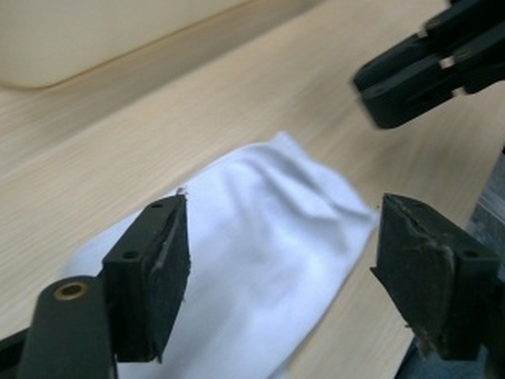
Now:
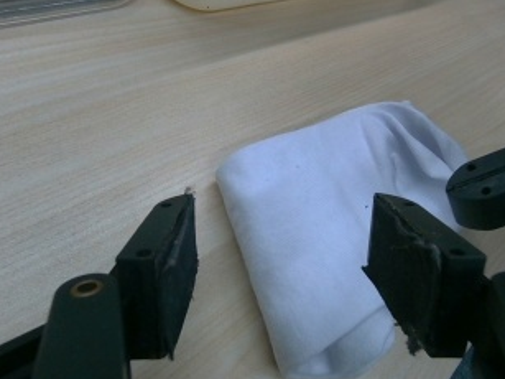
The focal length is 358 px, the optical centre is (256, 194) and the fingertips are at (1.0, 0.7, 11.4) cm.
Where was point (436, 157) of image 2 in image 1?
[313, 192]
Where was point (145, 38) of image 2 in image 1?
out of view
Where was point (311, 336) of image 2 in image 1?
out of view
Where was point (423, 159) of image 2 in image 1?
[298, 199]
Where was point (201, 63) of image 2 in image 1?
[47, 147]
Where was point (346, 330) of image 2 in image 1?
out of view
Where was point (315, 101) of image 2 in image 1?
[188, 152]
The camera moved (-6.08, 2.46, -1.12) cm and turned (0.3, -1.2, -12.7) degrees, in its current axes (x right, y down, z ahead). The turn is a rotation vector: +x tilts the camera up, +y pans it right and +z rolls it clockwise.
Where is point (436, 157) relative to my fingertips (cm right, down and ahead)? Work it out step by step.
Same point in image 1: (313, 192)
Lens distortion: small
With the camera's turn undone = (313, 192) rotated by (-0.3, 1.2, 12.7) degrees = (319, 207)
Disparity in x = 319 - 436 = -117 px
Pixels from centre = 319 - 256 = 63 px
Depth = (focal length * move right - pixels from centre * move ahead) / disparity = (358 * (-6.08) - 63 * (-1.12)) / (-117) = (-2176.64 - (-70.56)) / (-117) = -2106.08 / (-117) = 18.0 cm
Right of the camera = (x - centre x) * depth / focal length = (436 - 256) * 18.0 / 358 = 9.1 cm
Down from the camera = (y - centre y) * depth / focal length = (157 - 194) * 18.0 / 358 = -1.9 cm
Offset = (right, down, depth) - fingertips = (9.1, -1.9, 18.0) - (1.0, 0.7, 11.4) = (8.1, -2.6, 6.6) cm
Would the fingertips close on that exact spot? no
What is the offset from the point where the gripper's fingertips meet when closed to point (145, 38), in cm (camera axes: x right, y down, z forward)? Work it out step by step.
Same point in image 1: out of view, so can't triangulate
Depth ~ 17.6 cm
Right of the camera = (x - centre x) * depth / focal length = (145 - 256) * 17.6 / 358 = -5.5 cm
Down from the camera = (y - centre y) * depth / focal length = (38 - 194) * 17.6 / 358 = -7.7 cm
Offset = (right, down, depth) - fingertips = (-5.5, -7.7, 17.6) - (1.0, 0.7, 11.4) = (-6.5, -8.4, 6.2) cm
Would the fingertips close on that exact spot? no
